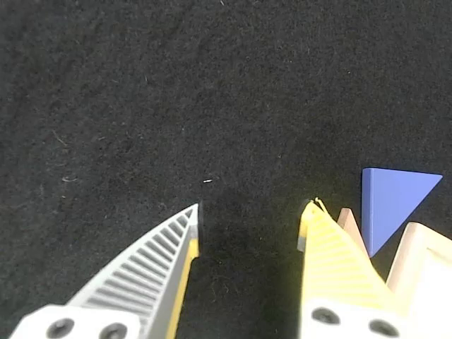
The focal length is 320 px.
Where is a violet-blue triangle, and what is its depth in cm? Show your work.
Position in the image: (389, 200)
Endpoints: (361, 178), (408, 217)
Apparent size = √((408 - 361)² + (217 - 178)²) = 61 px
Physical size ≈ 3.2 cm
Distance from the camera = focal length × physical size / apparent size = 320 × 3.2 / 61 = 16.8 cm
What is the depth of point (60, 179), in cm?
14.3
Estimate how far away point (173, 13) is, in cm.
16.2
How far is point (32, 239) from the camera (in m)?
0.14
